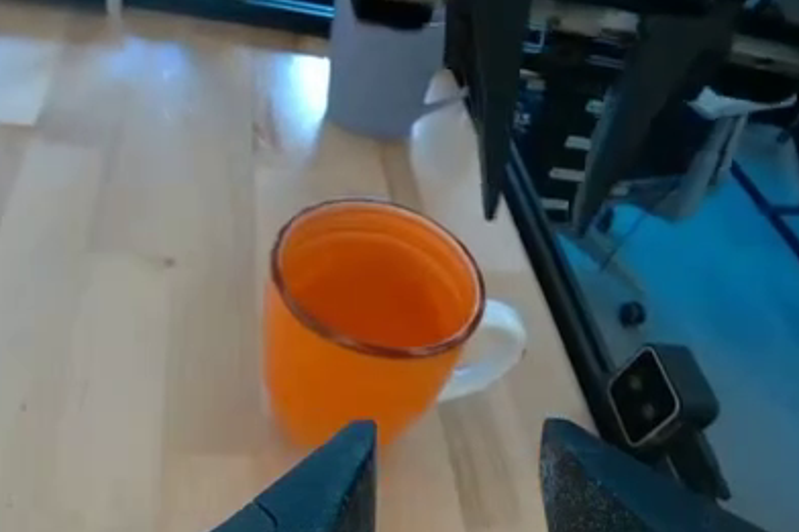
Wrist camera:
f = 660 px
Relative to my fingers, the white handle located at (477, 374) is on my right.
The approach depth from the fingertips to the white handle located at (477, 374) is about 178 millimeters.
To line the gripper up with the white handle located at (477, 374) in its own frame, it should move 26 millimeters to the right and 65 millimeters down.
